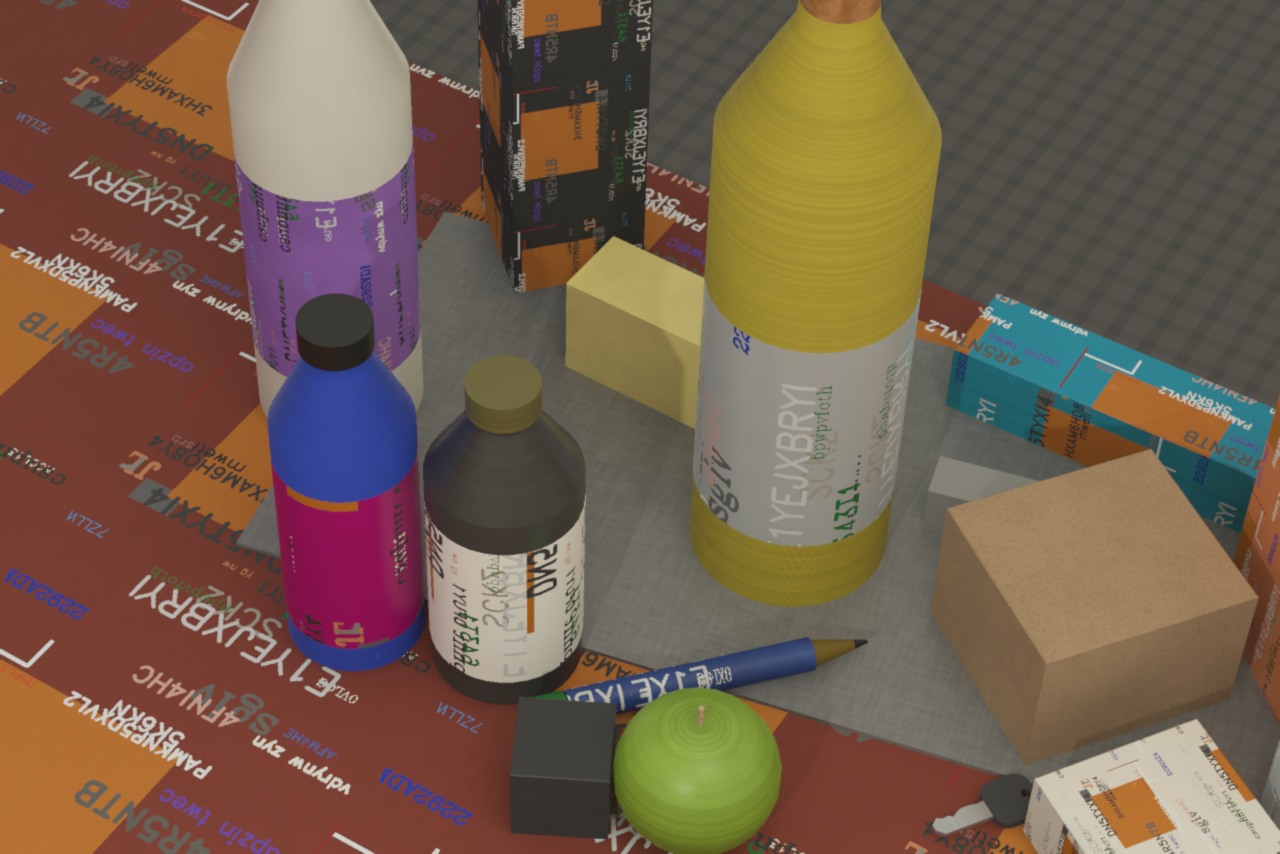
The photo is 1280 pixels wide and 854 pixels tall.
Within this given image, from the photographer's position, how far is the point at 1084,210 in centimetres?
263.7

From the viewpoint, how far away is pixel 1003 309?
1.272m

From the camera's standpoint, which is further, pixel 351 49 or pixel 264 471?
pixel 264 471

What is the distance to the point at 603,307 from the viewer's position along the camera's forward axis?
49.18 inches

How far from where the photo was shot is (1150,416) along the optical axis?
122.6 cm

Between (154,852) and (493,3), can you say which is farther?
(493,3)

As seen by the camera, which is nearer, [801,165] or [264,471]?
[801,165]

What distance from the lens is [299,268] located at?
117.2 cm

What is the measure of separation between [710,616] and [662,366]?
5.04 inches

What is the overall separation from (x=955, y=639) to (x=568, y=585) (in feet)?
0.575

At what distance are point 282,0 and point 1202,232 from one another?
65.57 inches

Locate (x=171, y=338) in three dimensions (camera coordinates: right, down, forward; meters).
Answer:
(-0.222, -0.042, 1.301)

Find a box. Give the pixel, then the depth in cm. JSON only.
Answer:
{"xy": [1090, 605], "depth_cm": 110.9}

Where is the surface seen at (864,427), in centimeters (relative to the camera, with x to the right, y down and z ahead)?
(9.2, 0.0, 112.1)

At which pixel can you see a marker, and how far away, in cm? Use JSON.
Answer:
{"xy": [713, 673], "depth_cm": 114.9}

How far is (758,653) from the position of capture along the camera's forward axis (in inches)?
45.52

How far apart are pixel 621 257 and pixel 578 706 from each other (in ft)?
0.822

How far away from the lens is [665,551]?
1.214m

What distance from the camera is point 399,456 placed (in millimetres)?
1084
